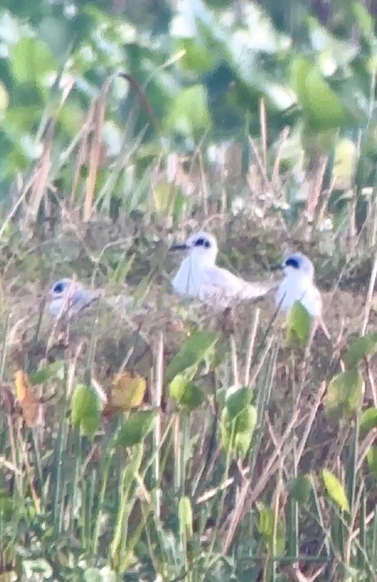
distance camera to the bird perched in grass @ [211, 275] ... 3.61 metres
